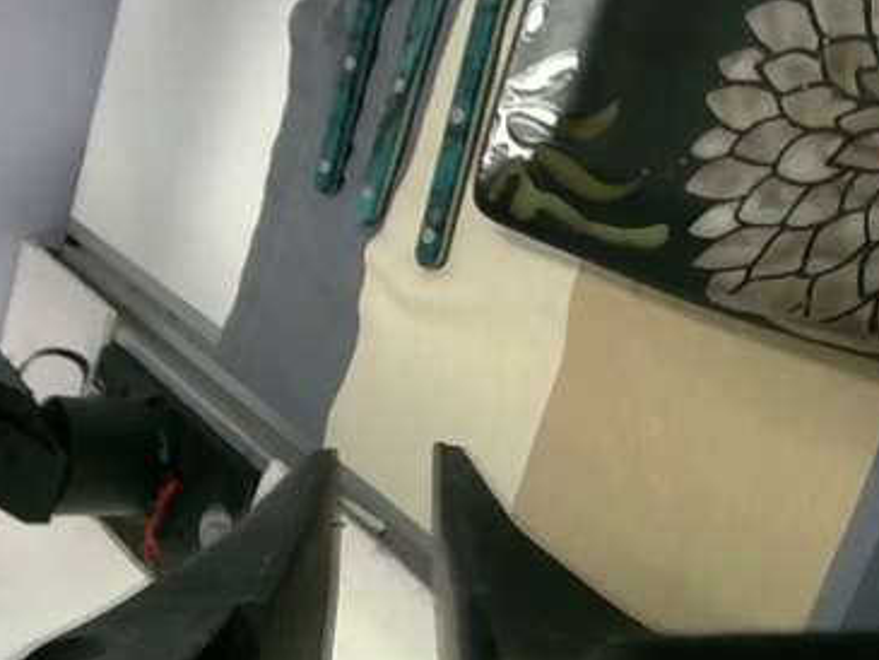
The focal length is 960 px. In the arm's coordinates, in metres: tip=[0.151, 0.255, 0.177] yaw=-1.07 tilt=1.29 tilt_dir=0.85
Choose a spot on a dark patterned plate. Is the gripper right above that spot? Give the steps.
Dark patterned plate: pixel (844, 85)
Where the gripper would land: (838, 509)
Gap right in the picture ≈ 0.019 m
Gap up in the picture ≈ 0.107 m
Picture right, in the arm's axes = (cos(yaw), sin(yaw)) = (cos(-1.07), sin(-1.07)) = (0.480, -0.877)
Picture up, in the arm's axes = (-sin(yaw), cos(yaw)) = (0.877, 0.480)
Move = gap right * picture right + gap up * picture up = 0.019 * (0.480, -0.877) + 0.107 * (0.877, 0.480) = (0.103, 0.035) m
Goal = tip + move = (0.151, 0.255) + (0.103, 0.035) = (0.254, 0.290) m
Length of the move = sqrt(0.103^2 + 0.035^2) = 0.109 m
Lined up (within 0.02 m)? 0.109 >= 0.02, so no
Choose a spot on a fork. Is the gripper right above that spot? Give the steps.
Fork: pixel (362, 27)
Where the gripper would land: (838, 509)
Gap right in the picture ≈ -0.172 m
Gap up in the picture ≈ 0.213 m
Picture right, in the arm's axes = (cos(yaw), sin(yaw)) = (cos(-1.07), sin(-1.07)) = (0.480, -0.877)
Picture up, in the arm's axes = (-sin(yaw), cos(yaw)) = (0.877, 0.480)
Move = gap right * picture right + gap up * picture up = -0.172 * (0.480, -0.877) + 0.213 * (0.877, 0.480) = (0.104, 0.253) m
Goal = tip + move = (0.151, 0.255) + (0.104, 0.253) = (0.255, 0.508) m
Length of the move = sqrt(0.104^2 + 0.253^2) = 0.274 m
Lined up (within 0.02 m)? 0.274 >= 0.02, so no
